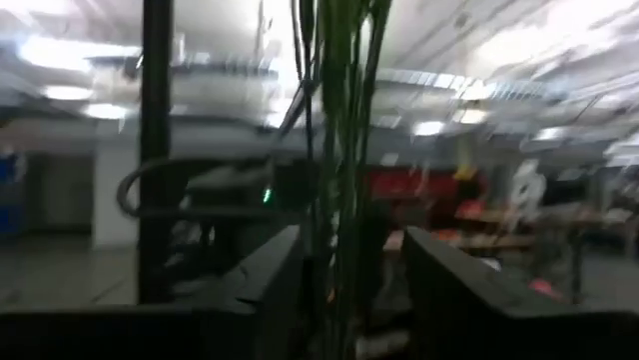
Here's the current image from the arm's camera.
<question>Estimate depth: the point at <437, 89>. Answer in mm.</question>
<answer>That's 3937mm.</answer>
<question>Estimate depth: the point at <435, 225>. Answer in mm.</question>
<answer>That's 3890mm.</answer>
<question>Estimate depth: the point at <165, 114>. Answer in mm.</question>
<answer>That's 498mm.</answer>
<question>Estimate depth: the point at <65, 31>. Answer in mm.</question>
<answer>That's 3087mm.</answer>
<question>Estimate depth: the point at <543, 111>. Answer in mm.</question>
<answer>That's 3793mm.</answer>
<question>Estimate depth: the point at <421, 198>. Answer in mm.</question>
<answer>That's 3974mm.</answer>
